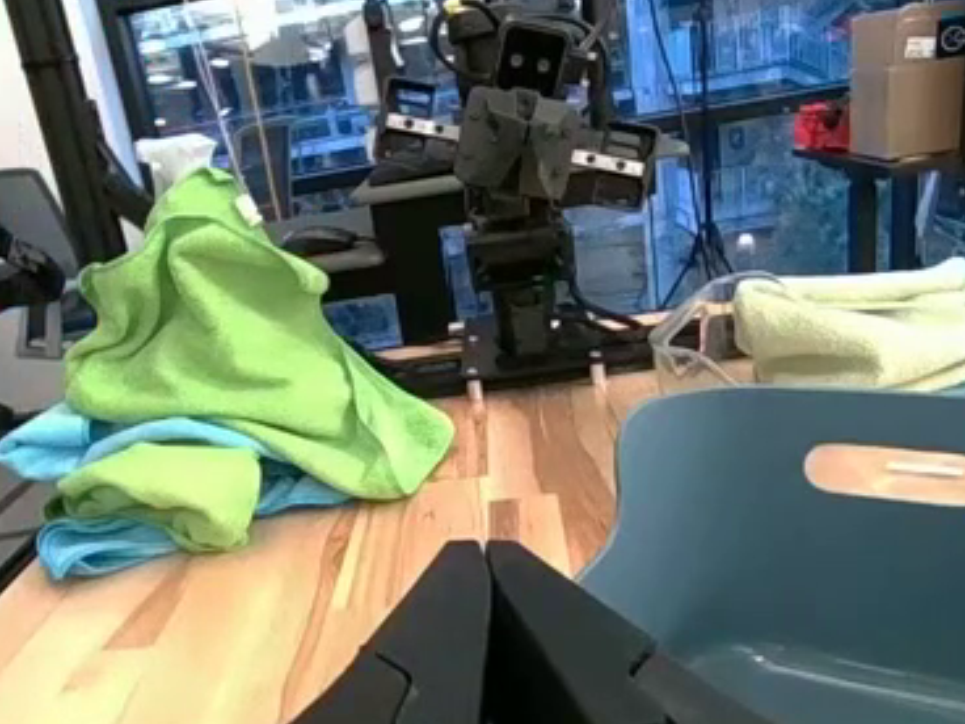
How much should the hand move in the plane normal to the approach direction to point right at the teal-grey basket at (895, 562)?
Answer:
You'd move 17.6 centimetres to the right and 10.7 centimetres down.
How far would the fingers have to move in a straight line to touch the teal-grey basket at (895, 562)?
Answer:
Something like 28.3 centimetres.
